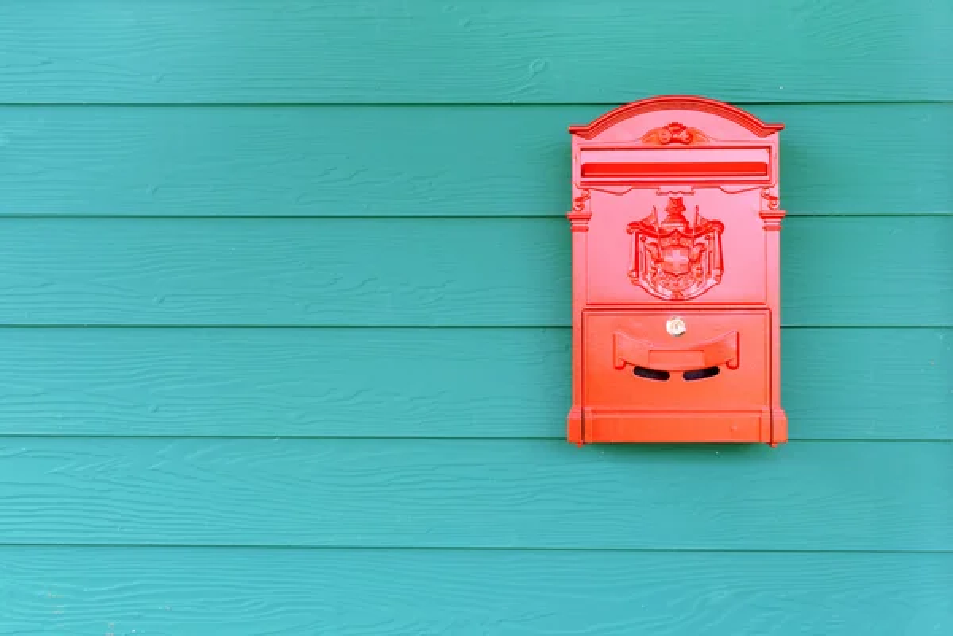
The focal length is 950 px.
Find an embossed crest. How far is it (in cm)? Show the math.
Location: (675, 253)
Opposite edges: (629, 223), (718, 282)
Apparent span = sqrt((718 - 629)^2 + (282 - 223)^2) = 107 px
Physical span: about 12.6 cm
Depth = focal length * physical span / apparent span = 950 * 12.6 / 107 = 111.9 cm
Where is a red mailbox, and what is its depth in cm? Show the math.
Location: (675, 274)
Opposite edges: (675, 96), (675, 439)
Apparent span = 439 - 96 = 343 px
Physical span: about 40.6 cm
Depth = focal length * physical span / apparent span = 950 * 40.6 / 343 = 112.4 cm
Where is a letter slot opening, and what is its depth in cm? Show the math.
Location: (675, 166)
Opposite edges: (582, 166), (769, 164)
Apparent span = sqrt((769 - 582)^2 + (166 - 164)^2) = 187 px
Physical span: about 22.2 cm
Depth = focal length * physical span / apparent span = 950 * 22.2 / 187 = 112.8 cm
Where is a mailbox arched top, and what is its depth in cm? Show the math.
Location: (675, 107)
Opposite edges: (569, 127), (783, 124)
Apparent span = sqrt((783 - 569)^2 + (127 - 124)^2) = 214 px
Physical span: about 25.4 cm
Depth = focal length * physical span / apparent span = 950 * 25.4 / 214 = 112.8 cm
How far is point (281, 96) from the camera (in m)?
1.19
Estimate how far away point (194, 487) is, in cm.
118.7
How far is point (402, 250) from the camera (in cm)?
118.2
